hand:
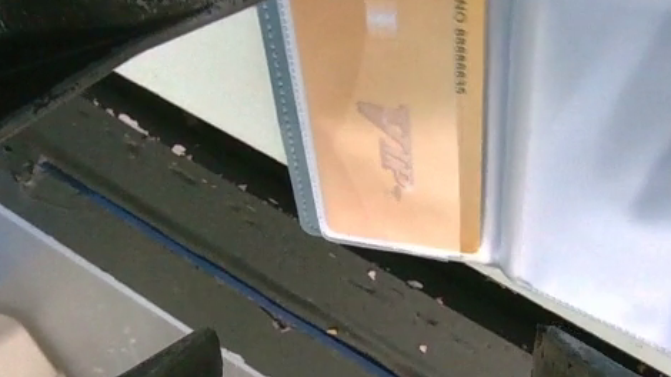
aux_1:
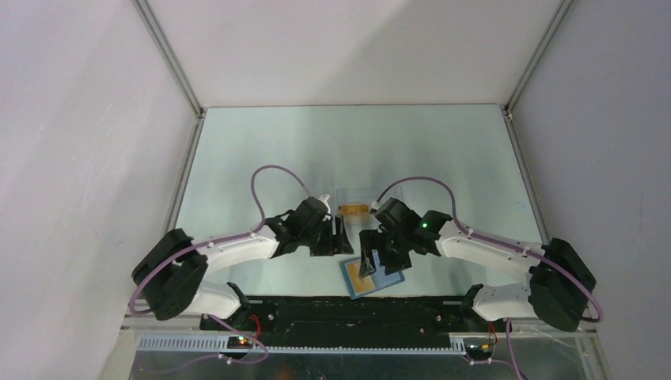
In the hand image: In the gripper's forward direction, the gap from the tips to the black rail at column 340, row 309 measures 7 centimeters.
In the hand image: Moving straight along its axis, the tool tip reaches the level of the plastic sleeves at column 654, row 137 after 3 centimeters.
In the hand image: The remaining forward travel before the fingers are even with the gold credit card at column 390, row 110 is 6 centimeters.
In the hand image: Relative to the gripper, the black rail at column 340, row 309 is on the left.
